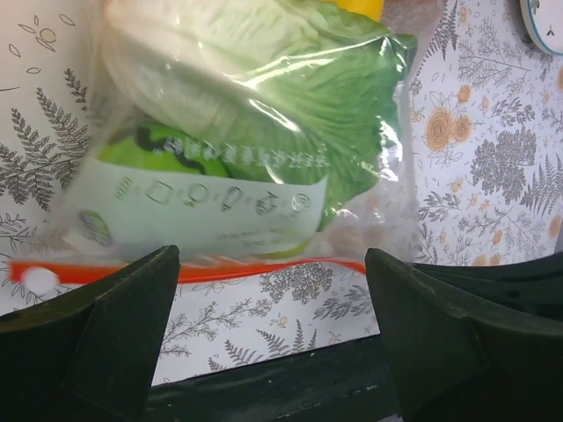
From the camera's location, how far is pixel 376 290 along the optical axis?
0.134 meters

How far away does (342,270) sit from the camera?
345 millimetres

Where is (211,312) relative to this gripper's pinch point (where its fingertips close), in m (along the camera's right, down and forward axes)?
(-0.050, 0.062, 0.132)

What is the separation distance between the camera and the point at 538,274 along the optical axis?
0.726 ft

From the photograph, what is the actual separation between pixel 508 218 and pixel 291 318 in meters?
0.371

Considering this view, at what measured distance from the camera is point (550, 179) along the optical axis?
52.6cm

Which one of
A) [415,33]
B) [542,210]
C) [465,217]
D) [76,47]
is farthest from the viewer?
[542,210]

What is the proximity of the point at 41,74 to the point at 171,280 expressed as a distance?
0.151 m

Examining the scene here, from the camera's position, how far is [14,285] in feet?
0.688

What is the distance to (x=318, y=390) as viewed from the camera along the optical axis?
0.365 m

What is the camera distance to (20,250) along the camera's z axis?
208 millimetres

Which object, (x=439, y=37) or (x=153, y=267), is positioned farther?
(x=439, y=37)

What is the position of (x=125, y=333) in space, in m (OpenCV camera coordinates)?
(-0.043, 0.034, 0.098)

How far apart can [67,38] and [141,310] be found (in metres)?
0.178

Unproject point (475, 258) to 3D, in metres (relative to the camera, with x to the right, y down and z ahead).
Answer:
(0.273, 0.061, 0.465)

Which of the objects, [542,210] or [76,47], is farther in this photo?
[542,210]

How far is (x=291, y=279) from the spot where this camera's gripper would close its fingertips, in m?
0.172

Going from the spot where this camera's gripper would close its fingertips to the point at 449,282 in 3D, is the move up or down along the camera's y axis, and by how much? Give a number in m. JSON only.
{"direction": "down", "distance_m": 0.029}

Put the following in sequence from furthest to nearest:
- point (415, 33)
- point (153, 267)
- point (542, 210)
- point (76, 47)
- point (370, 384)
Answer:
point (542, 210), point (370, 384), point (415, 33), point (76, 47), point (153, 267)

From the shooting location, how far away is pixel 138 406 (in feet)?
0.353

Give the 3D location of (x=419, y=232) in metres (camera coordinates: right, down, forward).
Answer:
(0.165, 0.021, 0.393)

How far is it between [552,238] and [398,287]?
627 mm

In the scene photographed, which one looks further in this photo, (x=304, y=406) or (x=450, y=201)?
(x=450, y=201)

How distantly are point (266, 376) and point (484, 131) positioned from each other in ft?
1.241

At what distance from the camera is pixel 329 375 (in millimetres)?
369

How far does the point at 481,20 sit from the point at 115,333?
461mm

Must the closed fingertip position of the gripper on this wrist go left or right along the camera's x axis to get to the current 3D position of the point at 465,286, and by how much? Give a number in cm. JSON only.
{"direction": "right", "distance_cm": 13.0}
